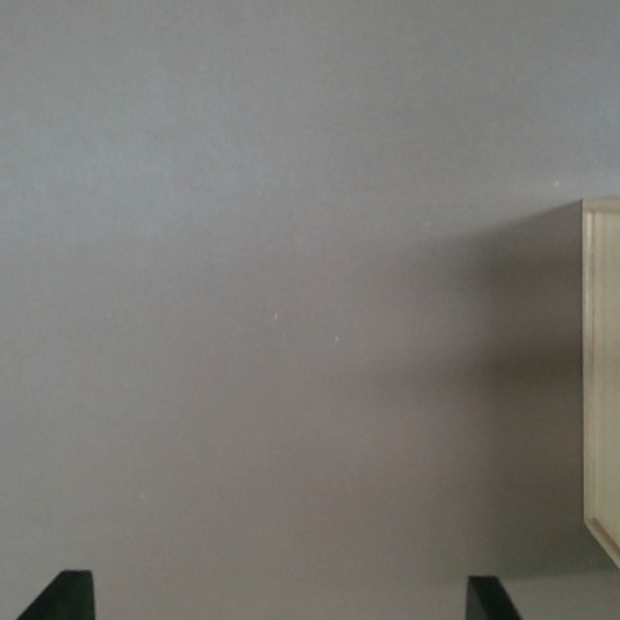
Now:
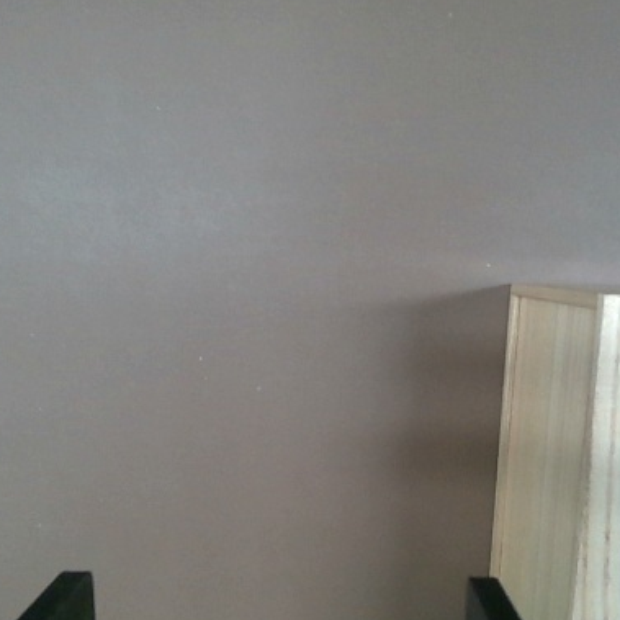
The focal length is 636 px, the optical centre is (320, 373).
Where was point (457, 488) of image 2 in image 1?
[544, 412]
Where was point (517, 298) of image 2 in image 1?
[591, 214]
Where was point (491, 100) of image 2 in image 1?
[545, 7]
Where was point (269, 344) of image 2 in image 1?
[342, 293]
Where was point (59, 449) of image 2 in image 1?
[151, 420]
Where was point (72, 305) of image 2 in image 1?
[144, 279]
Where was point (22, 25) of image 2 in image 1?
[54, 1]
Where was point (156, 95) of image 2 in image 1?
[198, 54]
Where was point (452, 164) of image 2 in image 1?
[510, 82]
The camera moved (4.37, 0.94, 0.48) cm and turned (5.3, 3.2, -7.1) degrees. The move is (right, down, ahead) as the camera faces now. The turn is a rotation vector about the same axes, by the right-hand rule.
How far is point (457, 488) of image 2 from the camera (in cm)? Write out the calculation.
Same point in image 1: (544, 412)
Lens distortion: small
Corrected for the turn = (544, 412) rotated by (-5.3, -3.2, 7.1) degrees = (497, 495)
Parallax in x = 497 − 457 = 40 px
Pixels from centre = 497 − 320 = 177 px
Depth = (focal length × move right − pixels from centre × move ahead) / parallax = (636 × 4.37 − 177 × 0.48) / 40 = (2779.32 − 84.96) / 40 = 2694.36 / 40 = 67.4 cm
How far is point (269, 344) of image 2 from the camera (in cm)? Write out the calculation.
Same point in image 1: (342, 293)
Lens distortion: small
Corrected for the turn = (342, 293) rotated by (-5.3, -3.2, 7.1) degrees = (313, 353)
Parallax in x = 313 − 269 = 44 px
Pixels from centre = 313 − 320 = -7 px
Depth = (focal length × move right − pixels from centre × move ahead) / parallax = (636 × 4.37 − (-7) × 0.48) / 44 = (2779.32 − (-3.36)) / 44 = 2782.68 / 44 = 63.2 cm
